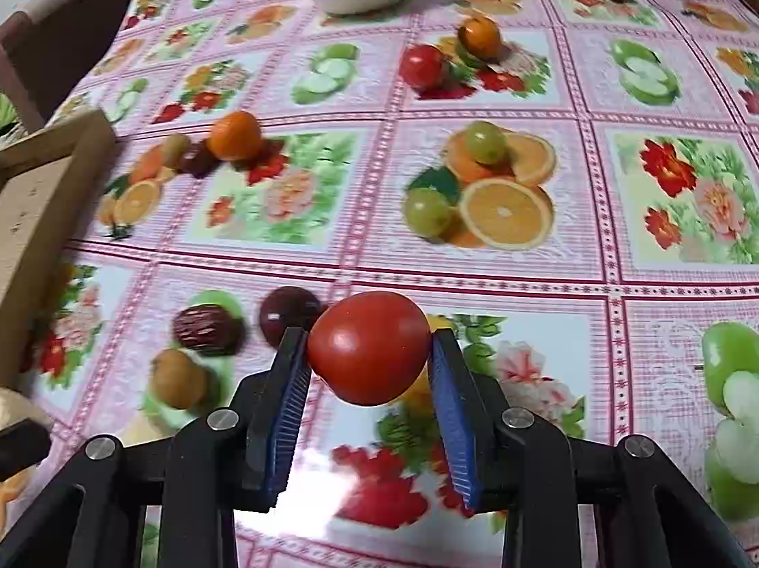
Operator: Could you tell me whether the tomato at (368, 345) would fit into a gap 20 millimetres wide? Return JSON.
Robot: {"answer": false}
